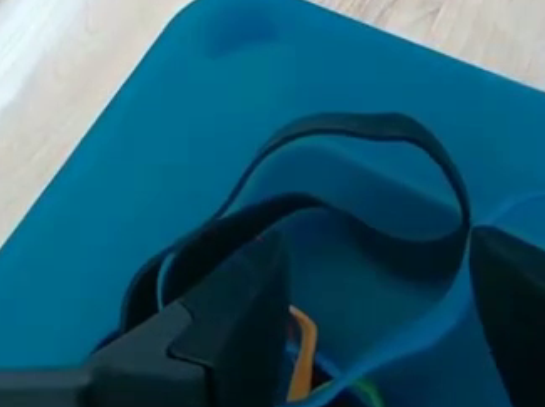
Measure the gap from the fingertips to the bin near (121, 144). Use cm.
12 centimeters
